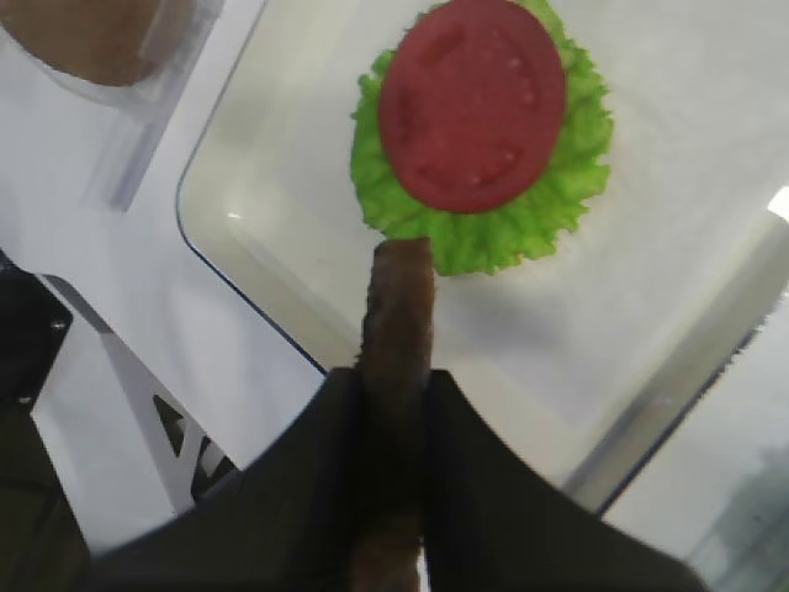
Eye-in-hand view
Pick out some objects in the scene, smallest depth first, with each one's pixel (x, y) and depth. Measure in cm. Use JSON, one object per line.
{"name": "brown bun", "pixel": [393, 365], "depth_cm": 11.0}
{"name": "green lettuce leaf", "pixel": [529, 226], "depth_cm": 24.1}
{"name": "red tomato slice", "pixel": [472, 101], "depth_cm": 24.1}
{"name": "white tray", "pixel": [551, 352], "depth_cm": 25.8}
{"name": "brown bun", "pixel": [101, 42], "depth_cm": 31.0}
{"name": "clear plastic container", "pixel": [170, 48], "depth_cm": 33.7}

